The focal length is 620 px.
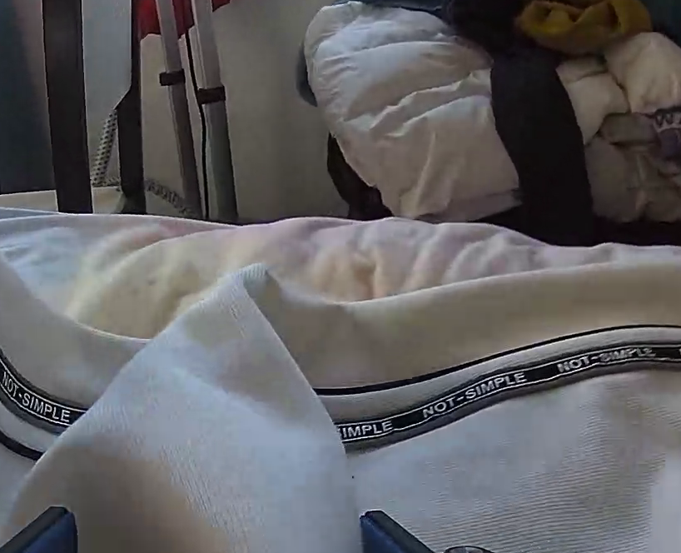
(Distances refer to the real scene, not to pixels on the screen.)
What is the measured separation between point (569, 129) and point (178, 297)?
2.228 feet

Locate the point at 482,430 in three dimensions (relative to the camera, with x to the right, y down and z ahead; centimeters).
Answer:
(5.4, 5.5, 22.3)

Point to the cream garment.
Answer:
(213, 426)

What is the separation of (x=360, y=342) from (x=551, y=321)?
0.290 feet

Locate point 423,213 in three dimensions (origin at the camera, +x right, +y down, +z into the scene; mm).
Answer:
(107, -81, 790)

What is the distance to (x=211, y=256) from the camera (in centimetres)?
34.1

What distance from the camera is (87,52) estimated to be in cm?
62.1

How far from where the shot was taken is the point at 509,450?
8.40 inches

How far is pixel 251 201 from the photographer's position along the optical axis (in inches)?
56.21

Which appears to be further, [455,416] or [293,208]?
[293,208]

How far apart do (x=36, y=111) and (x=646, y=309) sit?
144.8 cm

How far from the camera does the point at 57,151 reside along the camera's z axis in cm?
64.7

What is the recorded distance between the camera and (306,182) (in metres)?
1.425

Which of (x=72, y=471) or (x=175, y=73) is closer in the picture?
(x=72, y=471)

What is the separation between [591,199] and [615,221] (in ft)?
0.200

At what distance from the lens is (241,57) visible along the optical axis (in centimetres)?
127.5

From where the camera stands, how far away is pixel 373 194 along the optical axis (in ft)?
2.762

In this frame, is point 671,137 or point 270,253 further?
point 671,137
